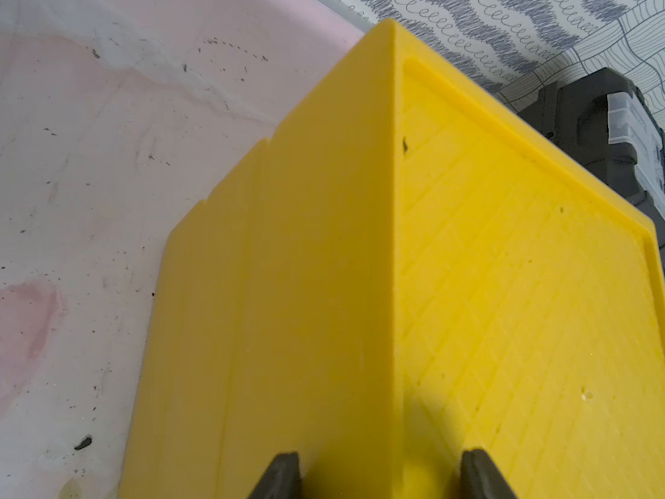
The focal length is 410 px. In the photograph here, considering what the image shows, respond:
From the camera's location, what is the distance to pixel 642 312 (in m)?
0.17

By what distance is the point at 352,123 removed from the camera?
0.11 m

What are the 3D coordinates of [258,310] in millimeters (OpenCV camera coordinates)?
(-23, 18, 135)

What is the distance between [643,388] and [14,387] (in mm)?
298

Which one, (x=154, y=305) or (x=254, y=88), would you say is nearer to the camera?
(x=154, y=305)

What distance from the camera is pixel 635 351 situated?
158 mm

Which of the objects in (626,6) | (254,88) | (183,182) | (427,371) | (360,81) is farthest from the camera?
(626,6)

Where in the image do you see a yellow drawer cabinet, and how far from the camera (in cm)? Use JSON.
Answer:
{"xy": [497, 301], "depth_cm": 11.6}

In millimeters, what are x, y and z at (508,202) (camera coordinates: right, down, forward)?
(61, -15, 134)

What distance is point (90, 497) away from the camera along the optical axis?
233mm

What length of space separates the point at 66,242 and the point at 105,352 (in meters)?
0.06

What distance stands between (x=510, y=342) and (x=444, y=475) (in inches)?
1.74

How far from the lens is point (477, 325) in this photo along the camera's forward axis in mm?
108

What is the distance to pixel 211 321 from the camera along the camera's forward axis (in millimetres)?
172

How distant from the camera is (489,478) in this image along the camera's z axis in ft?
0.26

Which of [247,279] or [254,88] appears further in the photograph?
[254,88]

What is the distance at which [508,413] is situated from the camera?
10.7cm

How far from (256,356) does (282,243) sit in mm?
33
